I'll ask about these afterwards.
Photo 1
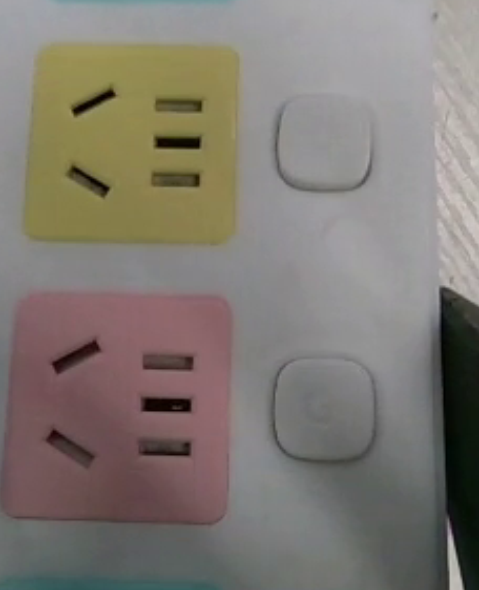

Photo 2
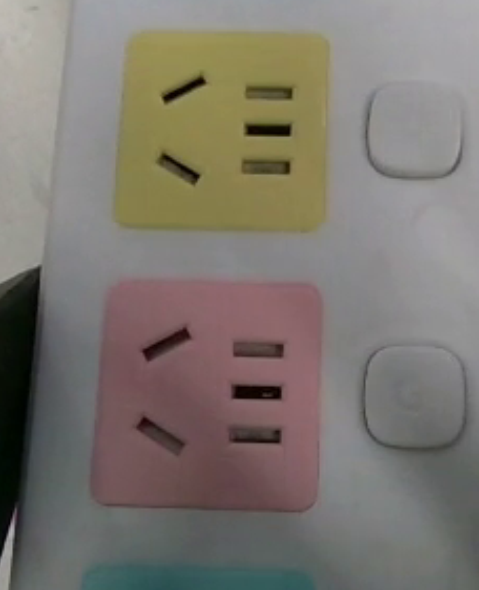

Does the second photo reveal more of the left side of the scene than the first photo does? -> yes
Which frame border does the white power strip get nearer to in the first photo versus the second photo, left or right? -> left
